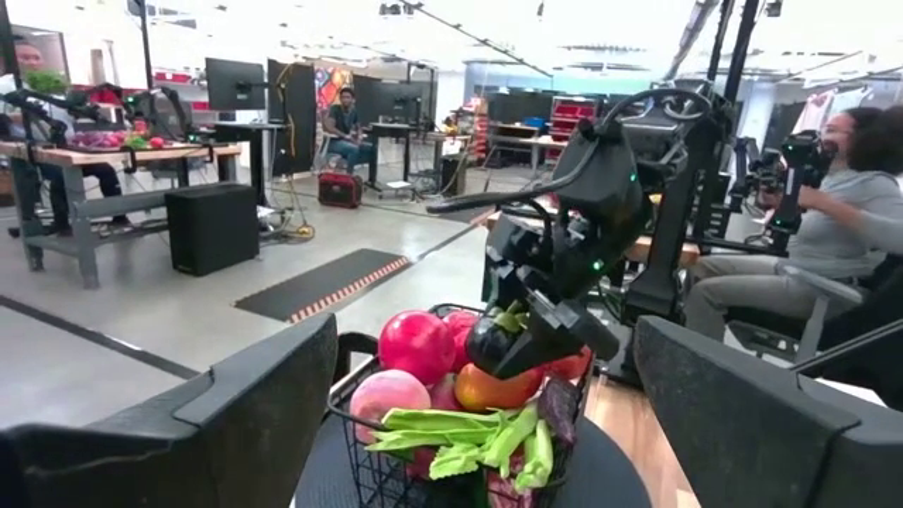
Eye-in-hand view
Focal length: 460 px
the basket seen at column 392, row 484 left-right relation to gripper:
left
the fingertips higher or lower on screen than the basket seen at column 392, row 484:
higher
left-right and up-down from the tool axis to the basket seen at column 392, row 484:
0.076 m left / 0.336 m down
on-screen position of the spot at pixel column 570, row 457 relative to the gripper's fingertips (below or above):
below
